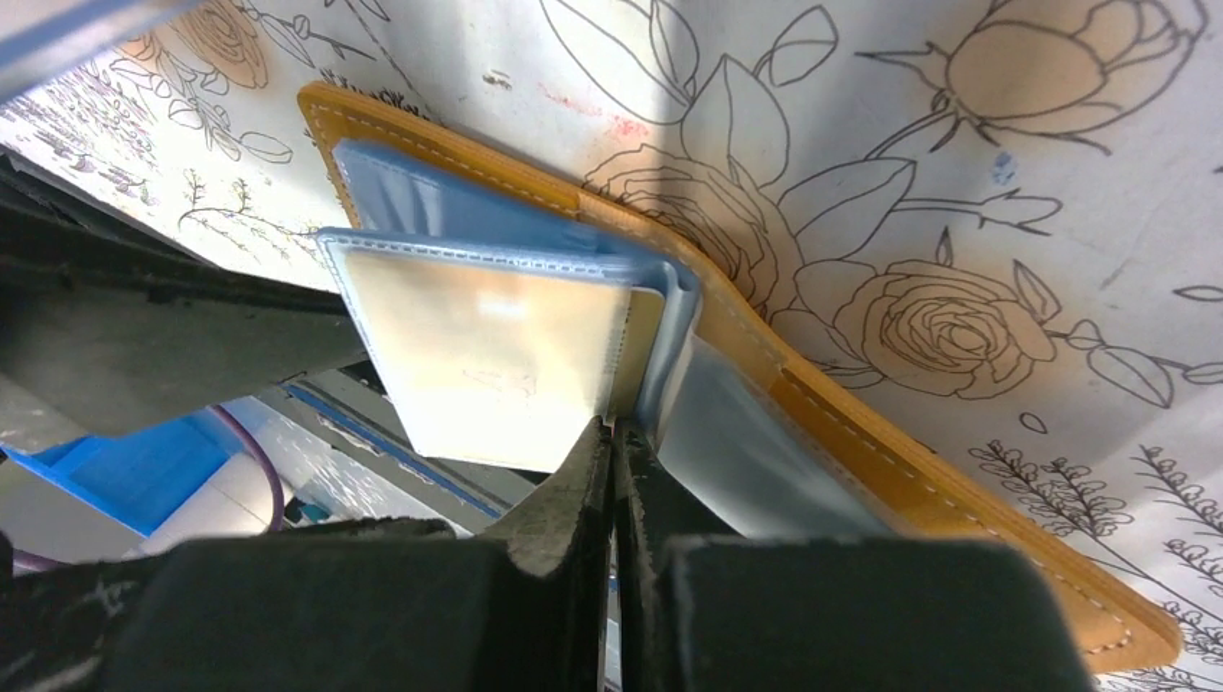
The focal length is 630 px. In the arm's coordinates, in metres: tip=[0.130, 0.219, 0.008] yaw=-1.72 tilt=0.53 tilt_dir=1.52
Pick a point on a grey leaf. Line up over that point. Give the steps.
Grey leaf: at (1118, 364)
Where the gripper would land: (625, 412)
Error right in the picture: about 0.070 m
Error up in the picture: about 0.067 m
Picture right, in the arm's axes = (cos(yaw), sin(yaw)) = (cos(-1.72), sin(-1.72)) = (-0.149, -0.989)
Picture up, in the arm's axes = (-sin(yaw), cos(yaw)) = (0.989, -0.149)
Move = error right * picture right + error up * picture up = 0.070 * (-0.149, -0.989) + 0.067 * (0.989, -0.149) = (0.056, -0.079) m
Target = tip + move = (0.130, 0.219) + (0.056, -0.079) = (0.186, 0.140) m
Distance to move = sqrt(0.056^2 + (-0.079)^2) = 0.097 m
Lined up to begin with (within 0.02 m)? 0.097 >= 0.02, so no
